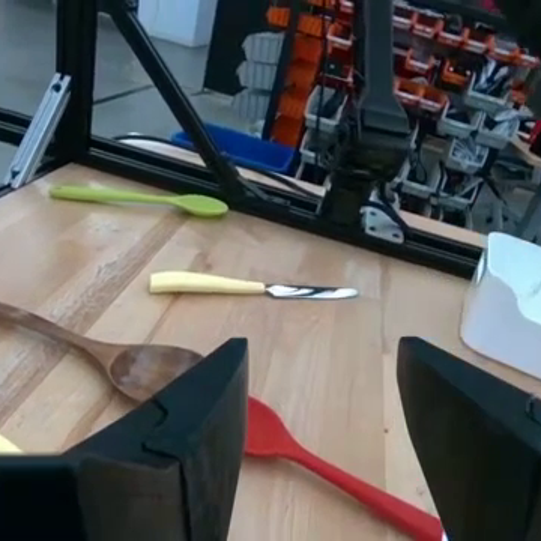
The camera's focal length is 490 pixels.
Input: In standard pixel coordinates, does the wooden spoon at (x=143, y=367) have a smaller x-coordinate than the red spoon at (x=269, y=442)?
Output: yes
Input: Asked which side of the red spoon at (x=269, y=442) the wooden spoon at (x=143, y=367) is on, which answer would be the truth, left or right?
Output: left
